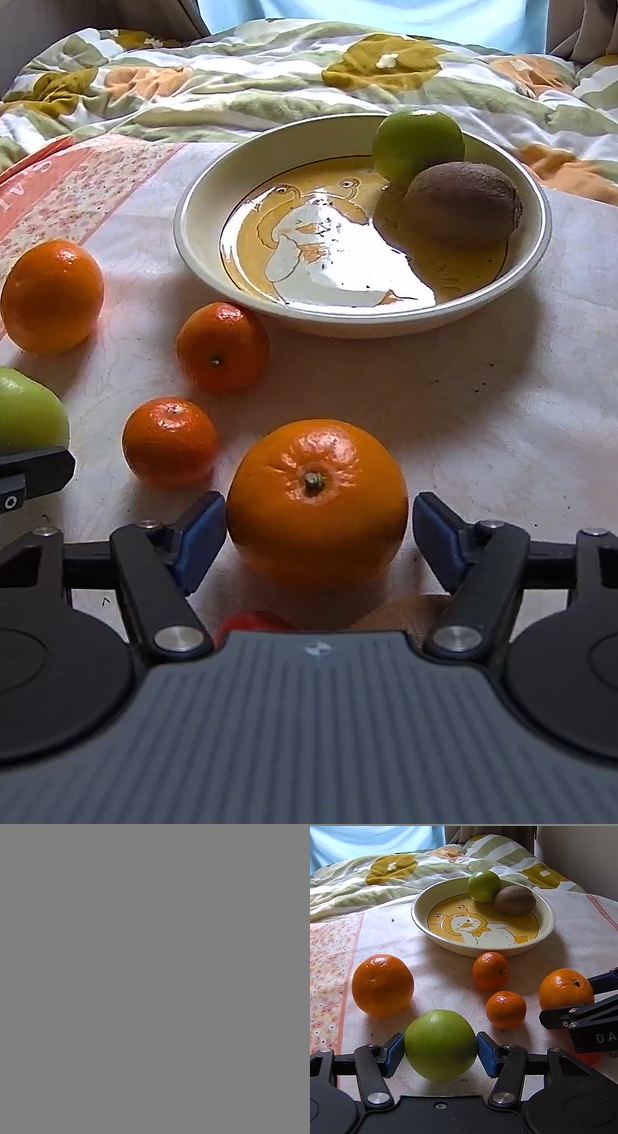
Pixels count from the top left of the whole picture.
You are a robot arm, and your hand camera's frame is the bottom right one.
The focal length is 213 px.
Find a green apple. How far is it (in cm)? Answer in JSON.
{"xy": [440, 1045], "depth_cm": 12.4}
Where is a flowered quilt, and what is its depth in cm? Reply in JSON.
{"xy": [331, 880], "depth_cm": 94.3}
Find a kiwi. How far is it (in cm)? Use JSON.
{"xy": [515, 900], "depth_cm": 26.7}
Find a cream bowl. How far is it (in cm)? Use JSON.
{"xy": [548, 914], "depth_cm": 25.7}
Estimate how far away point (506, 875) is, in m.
0.724
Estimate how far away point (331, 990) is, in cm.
24.2
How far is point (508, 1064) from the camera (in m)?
0.086
